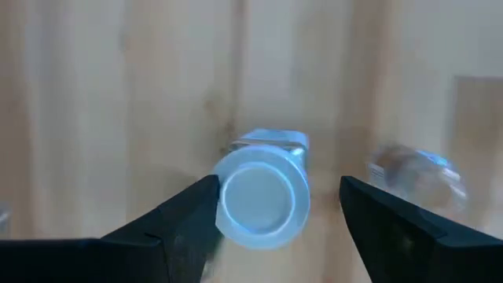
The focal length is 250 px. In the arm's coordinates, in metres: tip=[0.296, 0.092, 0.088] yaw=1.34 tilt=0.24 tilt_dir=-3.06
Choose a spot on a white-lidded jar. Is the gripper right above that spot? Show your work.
White-lidded jar: pixel (263, 196)
Going straight down, the gripper lands at: (280, 185)
Offset right in the image ~ -0.007 m
Offset up in the image ~ -0.002 m
Image right, in the arm's axes = (cos(yaw), sin(yaw)) = (cos(1.34), sin(1.34)) = (0.229, 0.973)
Image up, in the arm's axes = (-sin(yaw), cos(yaw)) = (-0.973, 0.229)
Move = offset right * image right + offset up * image up = -0.007 * (0.229, 0.973) + (-0.002) * (-0.973, 0.229) = (0.000, -0.007) m
Goal = tip + move = (0.296, 0.092) + (0.000, -0.007) = (0.296, 0.085) m
Distance to move = sqrt(0.000**2 + (-0.007)**2) = 0.007 m
Lined up (within 0.02 m)? 0.007 < 0.02, so yes
